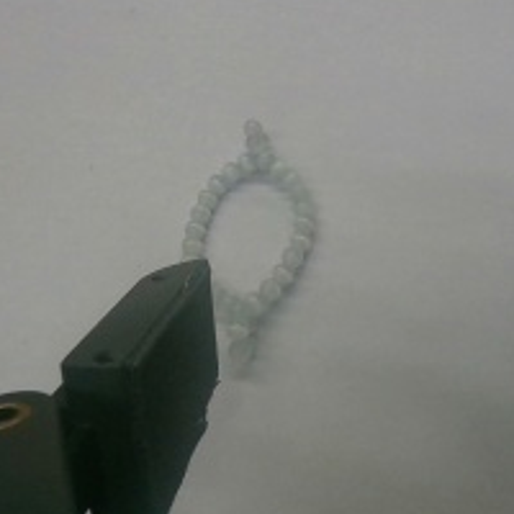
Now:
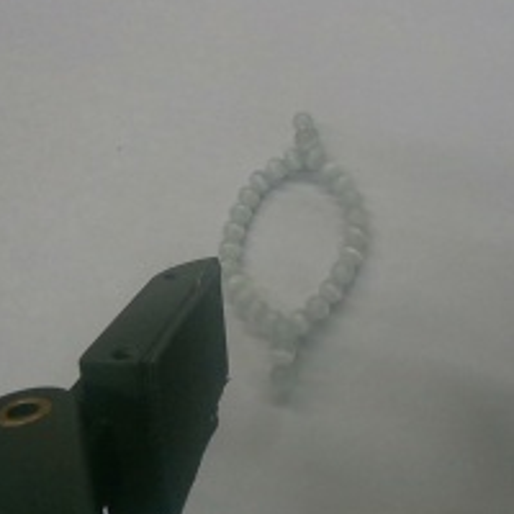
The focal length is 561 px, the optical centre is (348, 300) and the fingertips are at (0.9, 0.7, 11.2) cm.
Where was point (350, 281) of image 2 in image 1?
[301, 265]
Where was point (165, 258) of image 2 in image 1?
[134, 260]
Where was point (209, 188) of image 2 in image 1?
[173, 197]
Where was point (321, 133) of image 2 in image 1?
[272, 138]
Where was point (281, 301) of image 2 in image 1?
[237, 287]
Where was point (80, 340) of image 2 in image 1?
[62, 345]
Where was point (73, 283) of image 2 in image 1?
[51, 292]
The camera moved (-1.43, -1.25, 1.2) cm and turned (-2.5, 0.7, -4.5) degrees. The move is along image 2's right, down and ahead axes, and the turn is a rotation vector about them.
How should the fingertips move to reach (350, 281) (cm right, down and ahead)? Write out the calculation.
In image 1: (301, 265)
Lens distortion: small
Without the rotation = (301, 265) rotated by (2.5, -0.7, 4.5) degrees = (298, 236)
Disparity in x = 298 - 350 = -52 px
Pixels from centre = 298 - 348 = -50 px
Depth = (focal length × move right - pixels from centre × move ahead) / disparity = (561 × (-1.43) - (-50) × 1.2) / (-52) = (-802.23 - (-60)) / (-52) = -742.23 / (-52) = 14.3 cm
Right of the camera = (x - centre x) × depth / focal length = (350 - 348) × 14.3 / 561 = 0.1 cm
Down from the camera = (y - centre y) × depth / focal length = (281 - 300) × 14.3 / 561 = -0.5 cm
From the fingertips = (right, down, depth) - fingertips = (0.1, -0.5, 14.3) - (0.9, 0.7, 11.2) = (-0.8, -1.2, 3.1) cm
Would the fingertips close on that exact spot? no
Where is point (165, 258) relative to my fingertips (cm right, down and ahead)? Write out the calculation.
In image 1: (134, 260)
Lens distortion: small
Without the rotation = (134, 260) rotated by (2.5, -0.7, 4.5) degrees = (130, 218)
Disparity in y = 218 - 258 = -40 px
Pixels from centre = 218 - 300 = -82 px
Depth = (focal length × move down - pixels from centre × move ahead) / disparity = (561 × (-1.25) - (-82) × 1.2) / (-40) = (-701.25 - (-98.4)) / (-40) = -602.85 / (-40) = 15.1 cm
Right of the camera = (x - centre x) × depth / focal length = (165 - 348) × 15.1 / 561 = -4.9 cm
Down from the camera = (y - centre y) × depth / focal length = (258 - 300) × 15.1 / 561 = -1.1 cm
From the fingertips = (right, down, depth) - fingertips = (-4.9, -1.1, 15.1) - (0.9, 0.7, 11.2) = (-5.8, -1.8, 3.9) cm
Would the fingertips close on that exact spot? no
